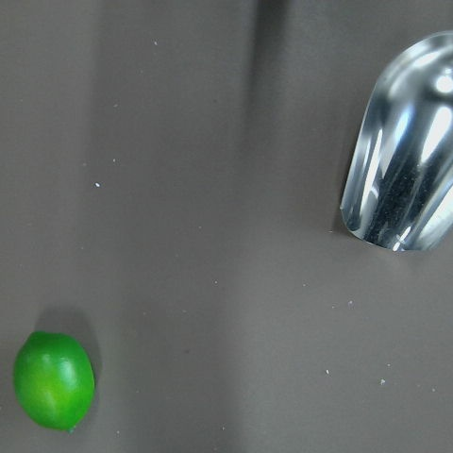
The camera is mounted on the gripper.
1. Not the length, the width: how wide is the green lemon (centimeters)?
Maybe 5.5 cm.
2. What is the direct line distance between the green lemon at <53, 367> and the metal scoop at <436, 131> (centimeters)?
Estimated: 30.9 cm.
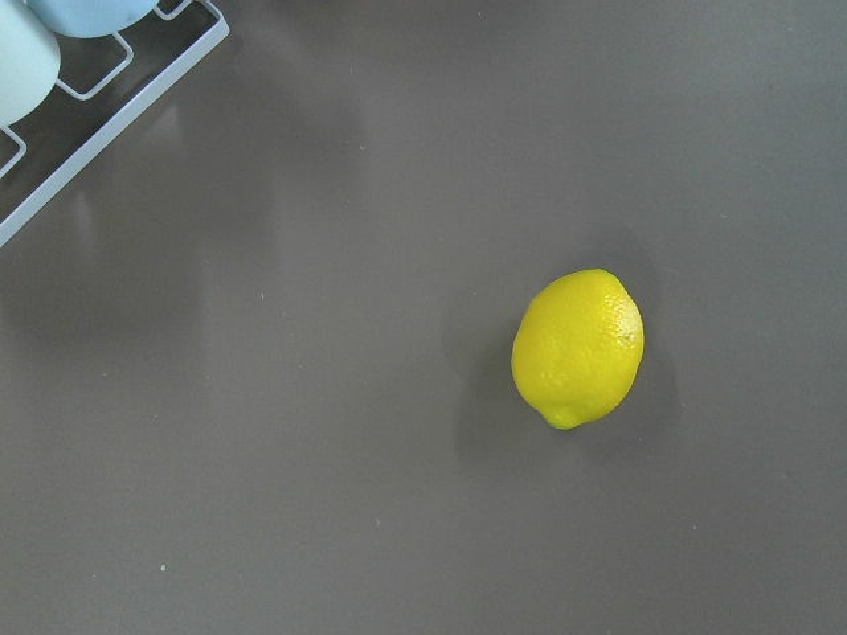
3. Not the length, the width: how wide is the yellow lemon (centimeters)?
Maybe 7.7 cm.
